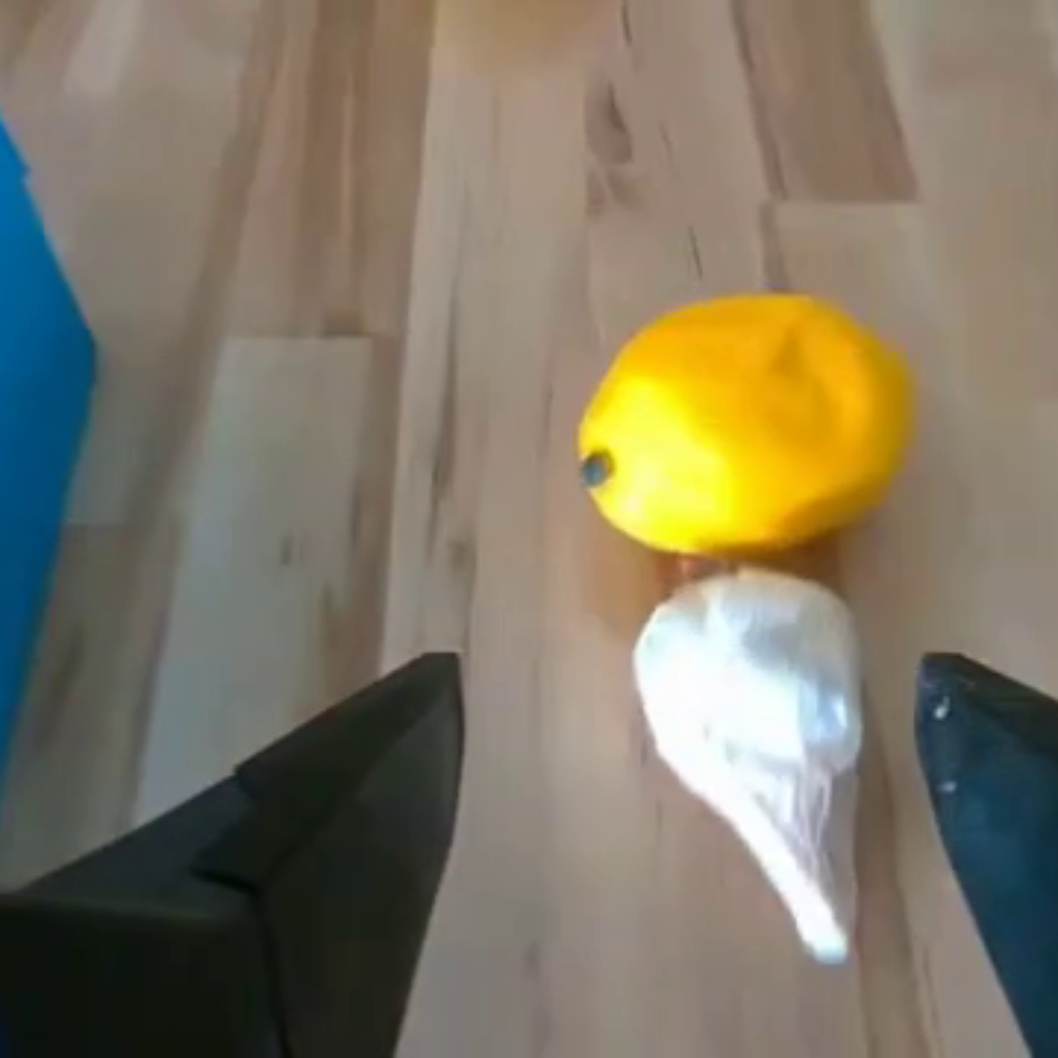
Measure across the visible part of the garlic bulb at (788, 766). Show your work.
True size ≈ 3.3 cm
Edge pixels: (670, 772), (855, 764)
Apparent size = √((855 - 670)² + (772 - 764)²) = 185 px
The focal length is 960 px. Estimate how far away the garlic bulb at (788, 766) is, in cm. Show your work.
Depth = focal length · true size / apparent size = 960 · 3.3 / 185 = 17.1 cm
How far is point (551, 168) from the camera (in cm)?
25.2
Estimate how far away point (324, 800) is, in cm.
6.9
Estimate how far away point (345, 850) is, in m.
0.070
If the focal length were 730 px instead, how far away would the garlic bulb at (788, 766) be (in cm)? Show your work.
Depth = focal length · true size / apparent size = 730 · 3.3 / 185 = 13.0 cm
